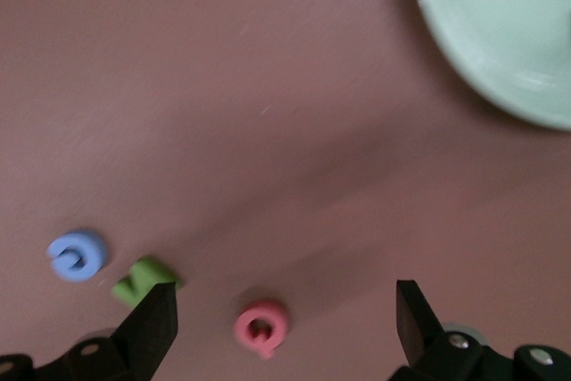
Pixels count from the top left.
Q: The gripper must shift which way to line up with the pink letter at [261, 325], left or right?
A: left
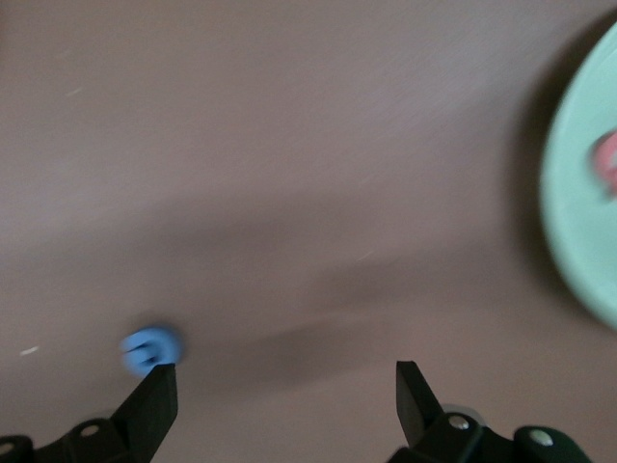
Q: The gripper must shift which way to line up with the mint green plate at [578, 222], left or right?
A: right
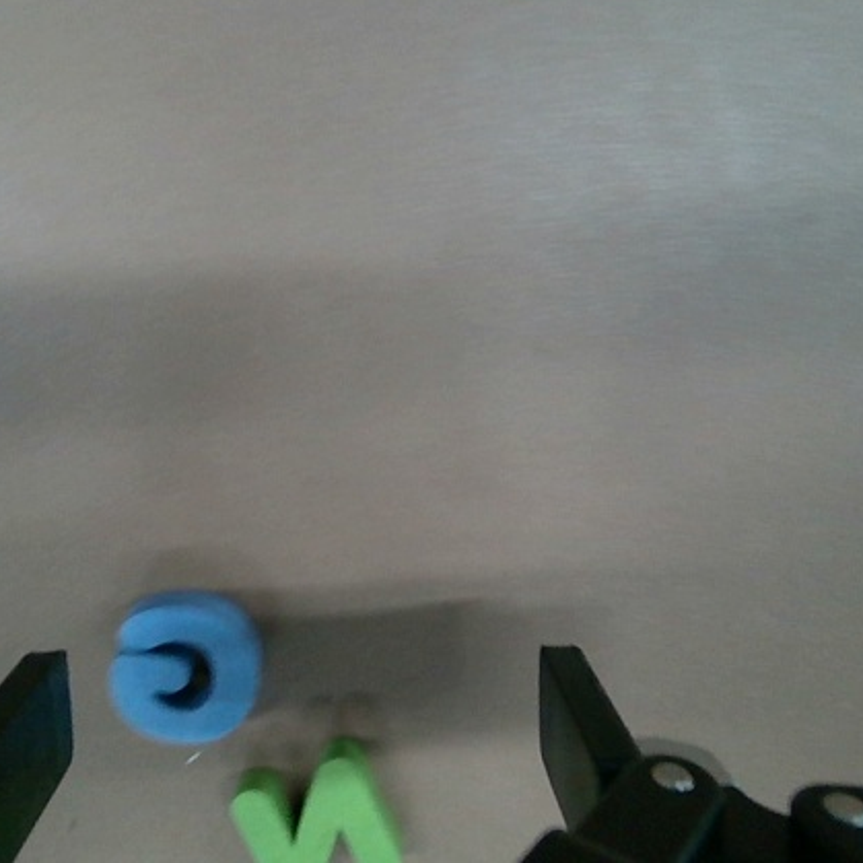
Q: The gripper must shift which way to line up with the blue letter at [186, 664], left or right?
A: left
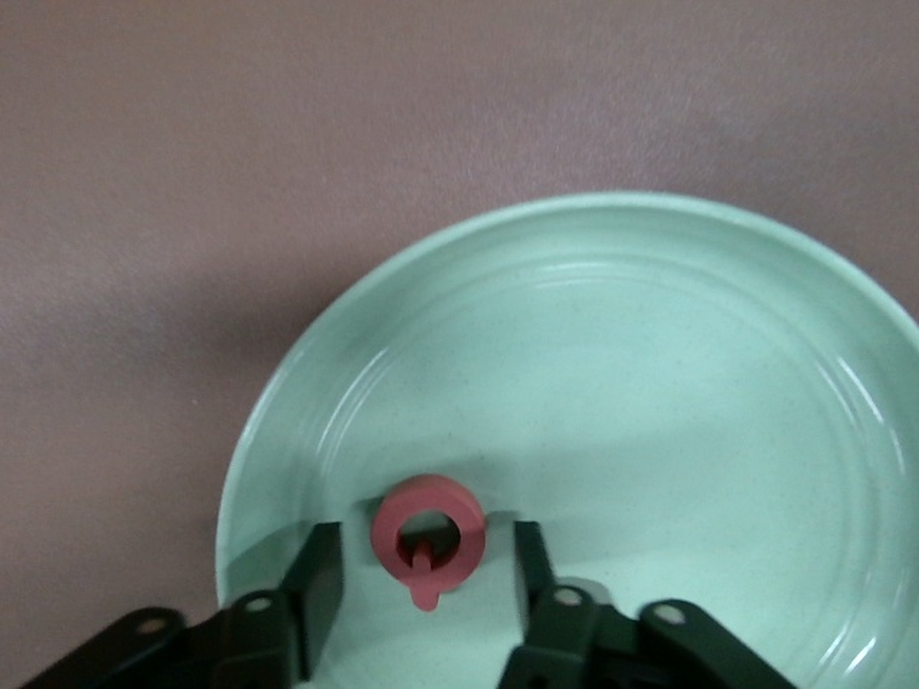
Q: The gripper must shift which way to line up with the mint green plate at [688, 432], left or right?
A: right
